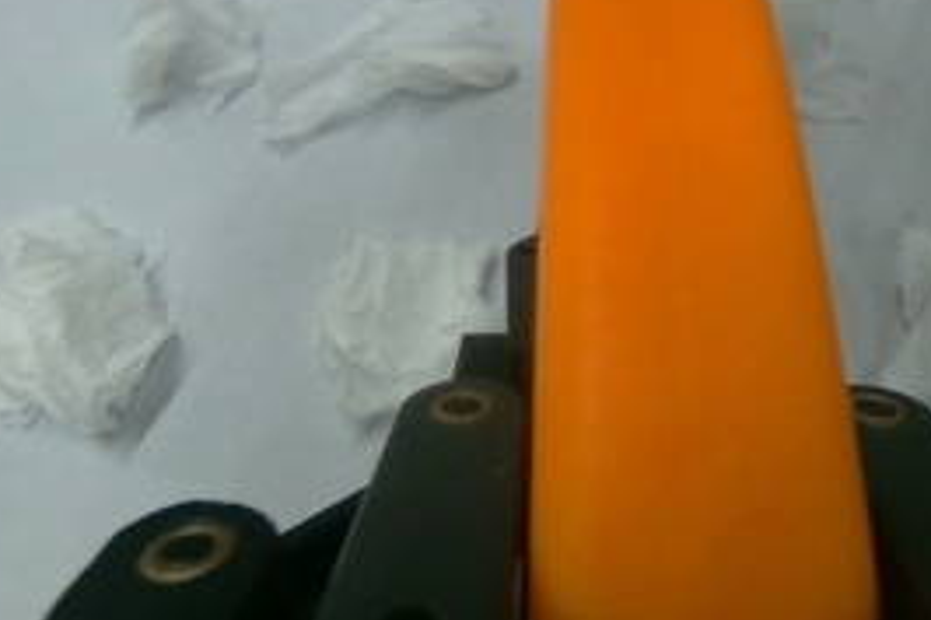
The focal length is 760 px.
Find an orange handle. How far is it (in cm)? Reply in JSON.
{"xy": [705, 600], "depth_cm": 6.0}
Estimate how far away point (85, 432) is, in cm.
19.6
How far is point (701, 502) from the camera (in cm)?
6.3
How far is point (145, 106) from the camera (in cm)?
23.0
